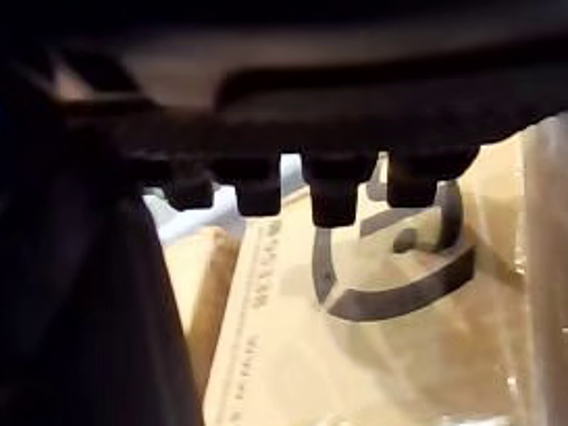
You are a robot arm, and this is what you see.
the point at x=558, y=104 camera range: 2.4 in
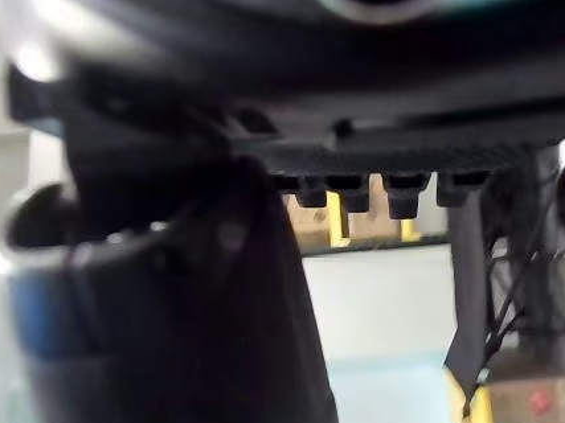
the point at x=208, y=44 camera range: 2.3 in
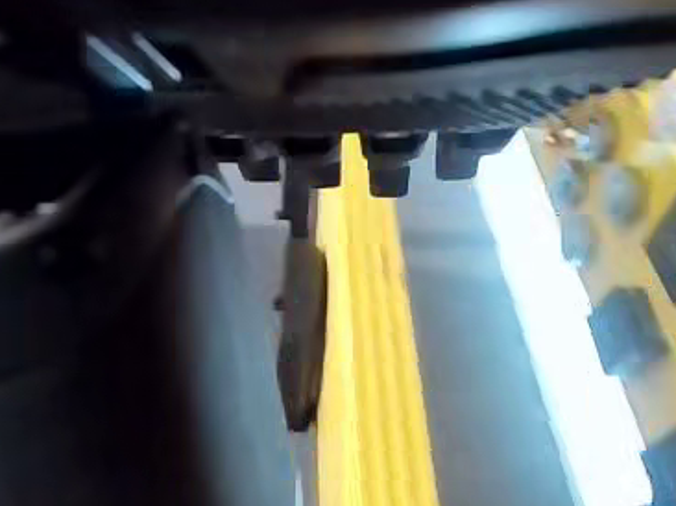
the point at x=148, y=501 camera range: 2.5 in
